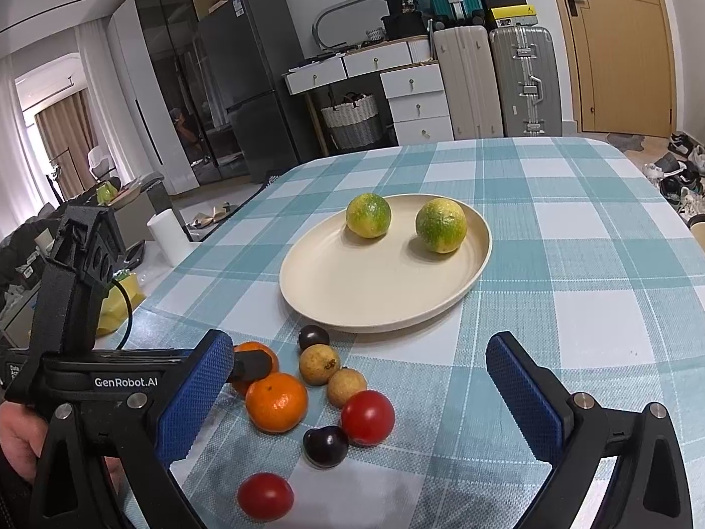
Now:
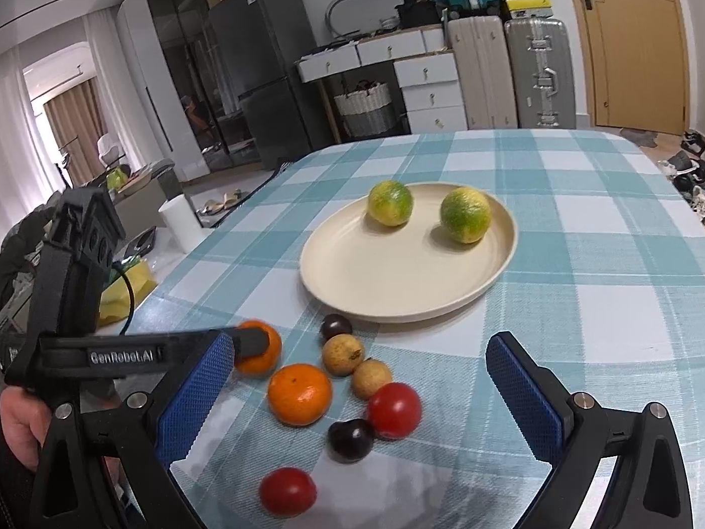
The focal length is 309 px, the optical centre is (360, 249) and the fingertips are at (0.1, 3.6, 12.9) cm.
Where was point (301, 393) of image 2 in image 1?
[276, 400]
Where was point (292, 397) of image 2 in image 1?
[268, 404]
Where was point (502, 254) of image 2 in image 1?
[477, 264]
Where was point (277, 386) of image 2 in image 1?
[254, 394]
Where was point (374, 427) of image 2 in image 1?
[347, 434]
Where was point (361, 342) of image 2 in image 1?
[336, 352]
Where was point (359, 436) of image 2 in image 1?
[332, 442]
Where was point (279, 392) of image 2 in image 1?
[256, 400]
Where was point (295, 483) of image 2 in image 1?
[272, 488]
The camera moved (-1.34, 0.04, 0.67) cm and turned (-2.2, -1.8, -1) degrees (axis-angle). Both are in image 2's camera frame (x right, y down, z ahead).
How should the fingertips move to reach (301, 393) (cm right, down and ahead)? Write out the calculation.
Match in image 1: (276, 400)
Lens distortion: too large to triangulate
Depth by eye ≈ 18.9 cm
Right of the camera ≈ -3.9 cm
Down from the camera ≈ 9.6 cm
Offset = (right, down, depth) − fingertips = (-3.9, 9.6, 18.9) − (0.1, 3.6, 12.9) = (-4.0, 6.0, 6.0) cm
If I closed now, would that point be between the fingertips? no
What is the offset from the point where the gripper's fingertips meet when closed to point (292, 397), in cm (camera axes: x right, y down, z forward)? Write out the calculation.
Match in image 1: (268, 404)
Lens distortion: too large to triangulate
Depth by eye ≈ 18.6 cm
Right of the camera ≈ -4.5 cm
Down from the camera ≈ 9.8 cm
Offset = (right, down, depth) − fingertips = (-4.5, 9.8, 18.6) − (0.1, 3.6, 12.9) = (-4.6, 6.2, 5.7) cm
If I closed now, would that point be between the fingertips? no
